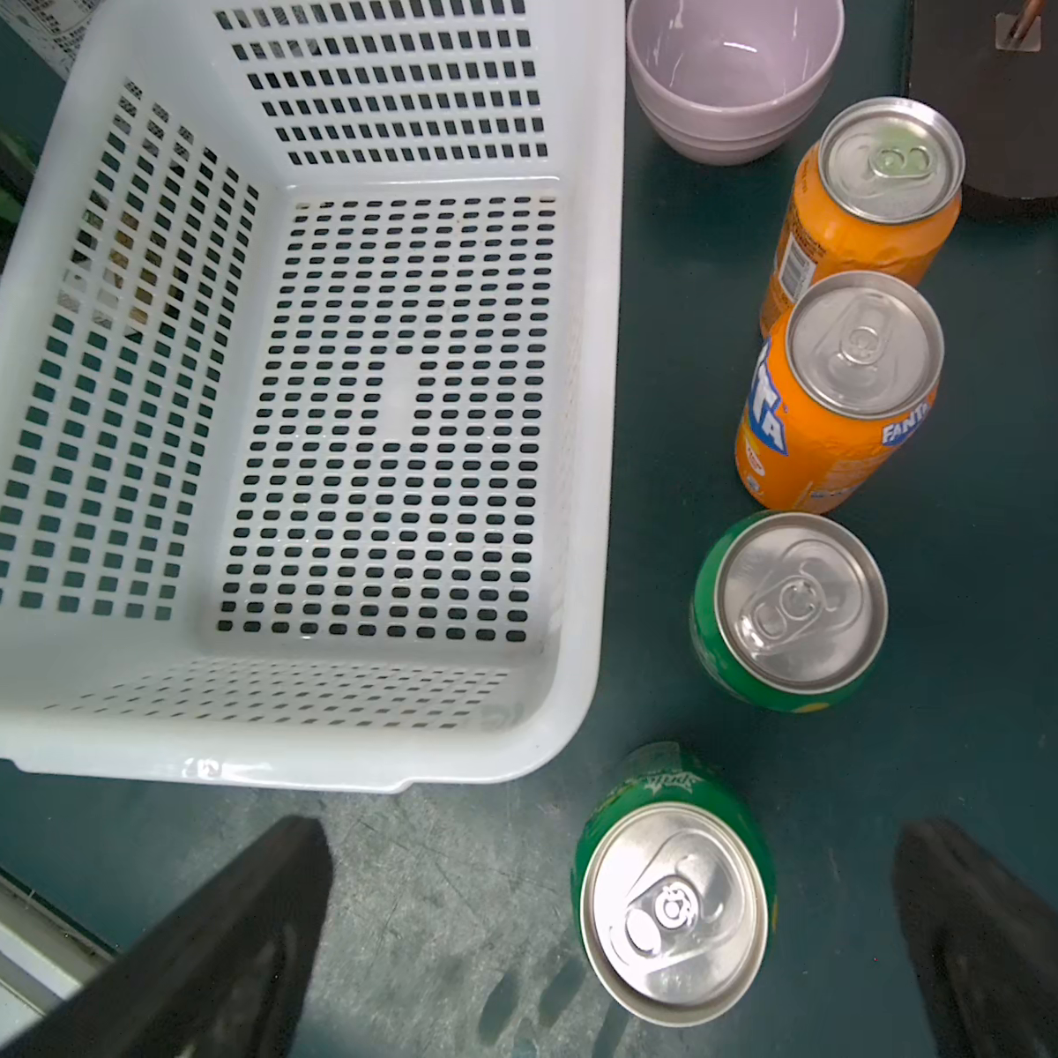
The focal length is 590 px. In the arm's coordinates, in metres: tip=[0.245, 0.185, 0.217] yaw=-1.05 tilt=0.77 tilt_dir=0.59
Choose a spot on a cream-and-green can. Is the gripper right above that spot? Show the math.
Cream-and-green can: at (673, 879)
Where the gripper would land: (621, 787)
Error right in the picture ≈ 0.016 m
Error up in the picture ≈ -0.023 m
Picture right, in the arm's axes = (cos(yaw), sin(yaw)) = (cos(-1.05), sin(-1.05)) = (0.498, -0.867)
Picture up, in the arm's axes = (-sin(yaw), cos(yaw)) = (0.867, 0.498)
Move = error right × picture right + error up × picture up = 0.016 × (0.498, -0.867) + (-0.023) × (0.867, 0.498) = (-0.012, -0.025) m
Target = tip + move = (0.245, 0.185) + (-0.012, -0.025) = (0.233, 0.160) m
Length of the move = √((-0.012)² + (-0.025)²) = 0.028 m
Lined up (within 0.02 m)? 0.028 ≥ 0.02, so no
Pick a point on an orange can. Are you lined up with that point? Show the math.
Orange can: at (873, 211)
Where the gripper would land: (621, 787)
Error right in the picture ≈ 0.101 m
Error up in the picture ≈ 0.200 m
Picture right, in the arm's axes = (cos(yaw), sin(yaw)) = (cos(-1.05), sin(-1.05)) = (0.498, -0.867)
Picture up, in the arm's axes = (-sin(yaw), cos(yaw)) = (0.867, 0.498)
Move = error right × picture right + error up × picture up = 0.101 × (0.498, -0.867) + 0.200 × (0.867, 0.498) = (0.224, 0.012) m
Target = tip + move = (0.245, 0.185) + (0.224, 0.012) = (0.469, 0.197) m
Length of the move = √(0.224² + 0.012²) = 0.224 m
Lined up (within 0.02 m)? 0.224 ≥ 0.02, so no
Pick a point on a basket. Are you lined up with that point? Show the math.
Basket: at (261, 563)
Where the gripper would land: (621, 787)
Error right in the picture ≈ -0.205 m
Error up in the picture ≈ 0.097 m
Picture right, in the arm's axes = (cos(yaw), sin(yaw)) = (cos(-1.05), sin(-1.05)) = (0.498, -0.867)
Picture up, in the arm's axes = (-sin(yaw), cos(yaw)) = (0.867, 0.498)
Move = error right × picture right + error up × picture up = -0.205 × (0.498, -0.867) + 0.097 × (0.867, 0.498) = (-0.018, 0.226) m
Target = tip + move = (0.245, 0.185) + (-0.018, 0.226) = (0.227, 0.411) m
Length of the move = √((-0.018)² + 0.226²) = 0.227 m
Lined up (within 0.02 m)? 0.227 ≥ 0.02, so no
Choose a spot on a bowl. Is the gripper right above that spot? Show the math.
Bowl: at (732, 63)
Where the gripper would land: (621, 787)
Error right in the picture ≈ 0.069 m
Error up in the picture ≈ 0.385 m
Picture right, in the arm's axes = (cos(yaw), sin(yaw)) = (cos(-1.05), sin(-1.05)) = (0.498, -0.867)
Picture up, in the arm's axes = (-sin(yaw), cos(yaw)) = (0.867, 0.498)
Move = error right × picture right + error up × picture up = 0.069 × (0.498, -0.867) + 0.385 × (0.867, 0.498) = (0.368, 0.132) m
Target = tip + move = (0.245, 0.185) + (0.368, 0.132) = (0.613, 0.317) m
Length of the move = √(0.368² + 0.132²) = 0.391 m
Lined up (within 0.02 m)? 0.391 ≥ 0.02, so no
